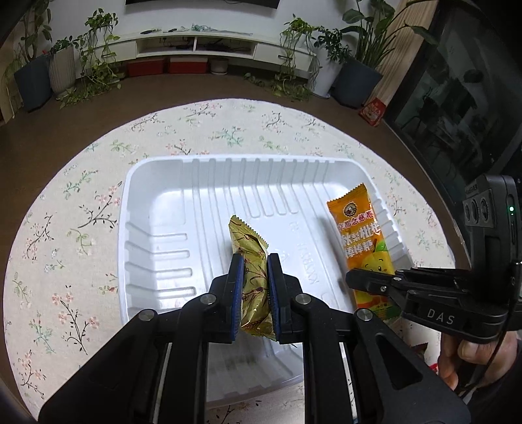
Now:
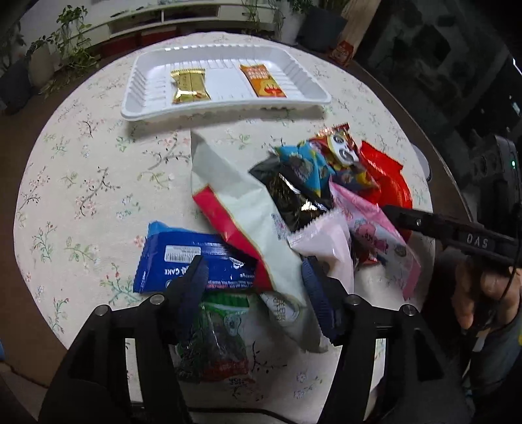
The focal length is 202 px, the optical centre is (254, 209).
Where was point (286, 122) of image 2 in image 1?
hidden
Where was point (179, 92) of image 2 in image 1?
hidden
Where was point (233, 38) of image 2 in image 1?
[293, 122]
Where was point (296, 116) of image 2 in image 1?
hidden
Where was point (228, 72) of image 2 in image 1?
[301, 236]
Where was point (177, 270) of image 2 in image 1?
out of view
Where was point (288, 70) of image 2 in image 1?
hidden
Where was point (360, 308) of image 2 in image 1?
on the gripper
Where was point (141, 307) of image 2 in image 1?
on the gripper
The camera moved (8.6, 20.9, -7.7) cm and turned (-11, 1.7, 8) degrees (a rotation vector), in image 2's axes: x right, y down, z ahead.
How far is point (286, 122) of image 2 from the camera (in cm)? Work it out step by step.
Same point in image 1: hidden, so can't triangulate
Depth ~ 24.4 cm
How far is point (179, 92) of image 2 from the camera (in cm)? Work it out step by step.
Same point in image 1: hidden, so can't triangulate
Depth ~ 21.3 cm
